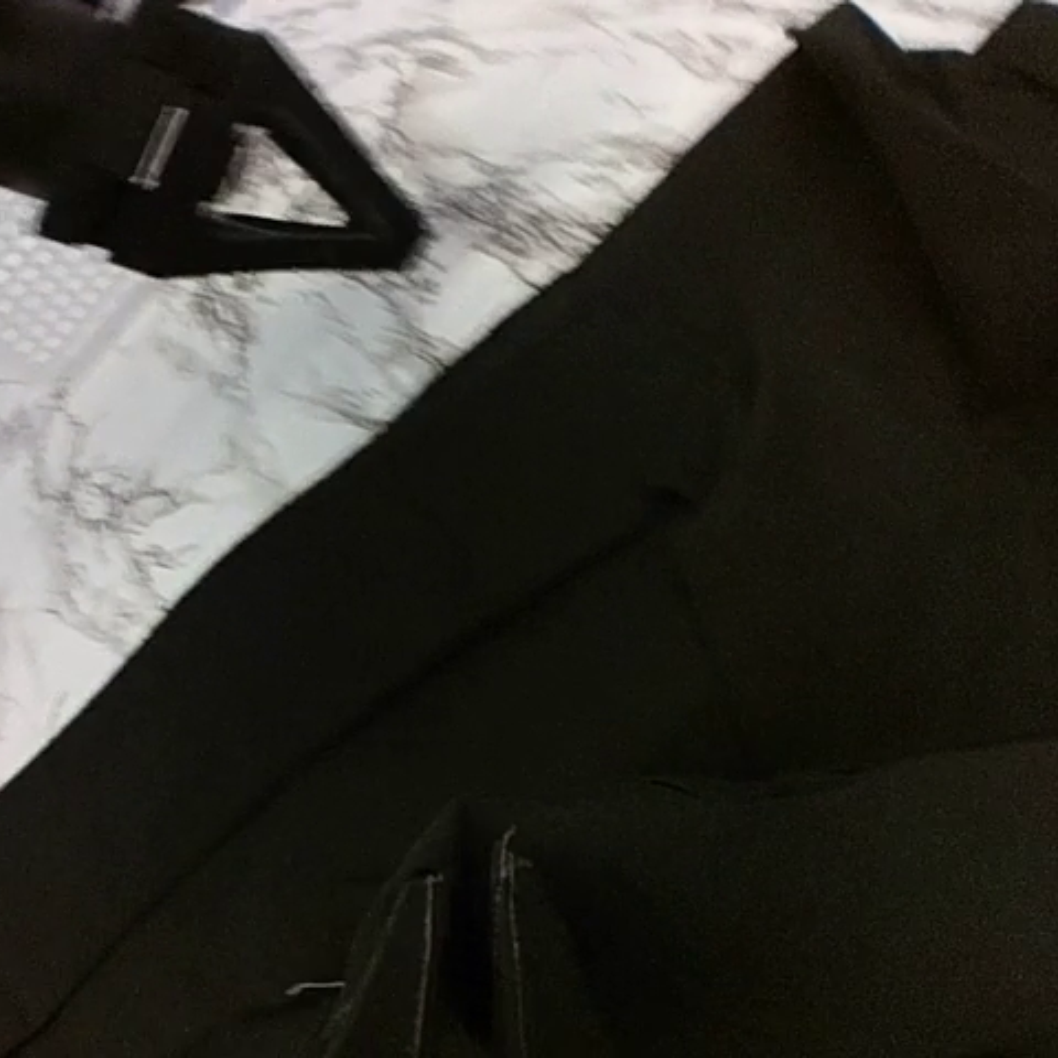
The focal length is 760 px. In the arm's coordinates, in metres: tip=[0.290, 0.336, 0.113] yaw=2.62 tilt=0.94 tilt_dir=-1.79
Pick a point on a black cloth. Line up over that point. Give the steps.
Black cloth: at (779, 519)
Spot straight below the gripper: (595, 872)
Error right in the image ≈ 0.059 m
Error up in the image ≈ 0.089 m
Image right, in the arm's axes = (cos(yaw), sin(yaw)) = (cos(2.62), sin(2.62)) = (-0.867, 0.498)
Image up, in the arm's axes = (-sin(yaw), cos(yaw)) = (-0.498, -0.867)
Move = error right × image right + error up × image up = 0.059 × (-0.867, 0.498) + 0.089 × (-0.498, -0.867) = (-0.095, -0.048) m
Target = tip + move = (0.290, 0.336) + (-0.095, -0.048) = (0.195, 0.288) m
Distance to move = √((-0.095)² + (-0.048)²) = 0.106 m
Lined up to begin with (within 0.02 m)? 0.106 ≥ 0.02, so no
